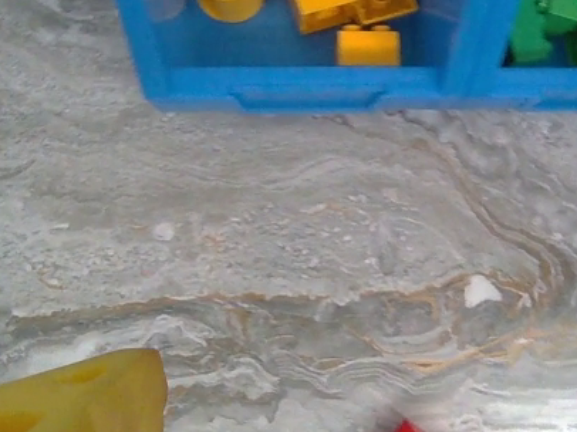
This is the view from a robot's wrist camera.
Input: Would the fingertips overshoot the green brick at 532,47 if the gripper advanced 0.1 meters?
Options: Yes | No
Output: No
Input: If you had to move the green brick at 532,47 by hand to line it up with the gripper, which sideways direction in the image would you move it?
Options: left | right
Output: left
